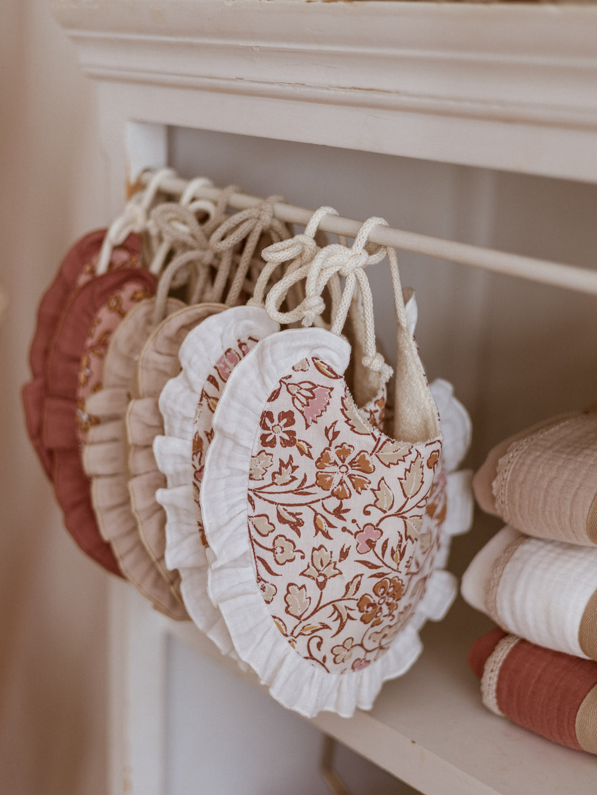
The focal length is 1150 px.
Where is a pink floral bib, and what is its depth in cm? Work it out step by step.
Location: (311, 526)
Opposite edges: (289, 332), (334, 710)
Span in pixels = √((334 − 289)² + (710 − 332)²) = 381 px
True span ≈ 24.0 cm
Depth = focal length × true span ÷ span in pixels = 1150 × 24.0 ÷ 381 = 72.4 cm
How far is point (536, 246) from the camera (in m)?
0.869
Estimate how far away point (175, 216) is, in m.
0.860
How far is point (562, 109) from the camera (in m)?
0.596
